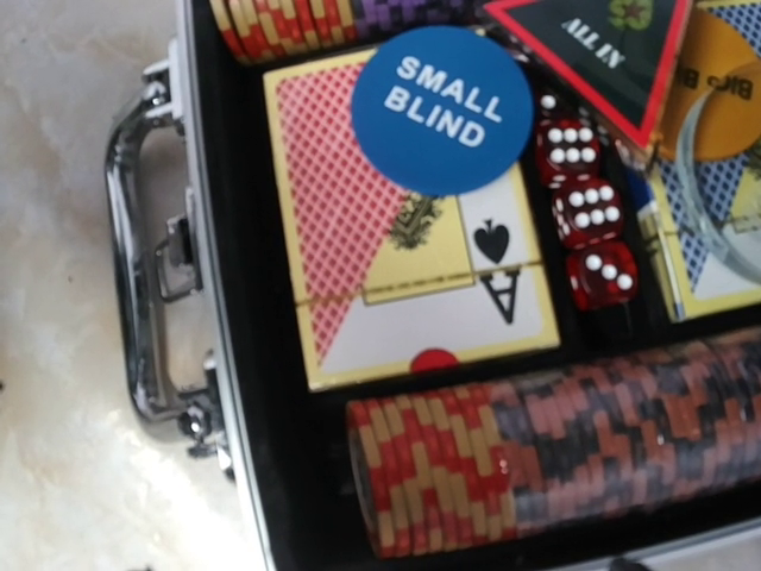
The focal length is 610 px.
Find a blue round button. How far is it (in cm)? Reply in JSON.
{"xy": [442, 104], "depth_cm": 15.6}
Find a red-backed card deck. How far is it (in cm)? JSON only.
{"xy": [413, 282], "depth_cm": 15.4}
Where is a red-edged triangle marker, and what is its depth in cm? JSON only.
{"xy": [614, 48], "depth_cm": 14.4}
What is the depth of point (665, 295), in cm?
15.3
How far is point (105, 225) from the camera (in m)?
0.193
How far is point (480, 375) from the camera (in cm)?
15.2
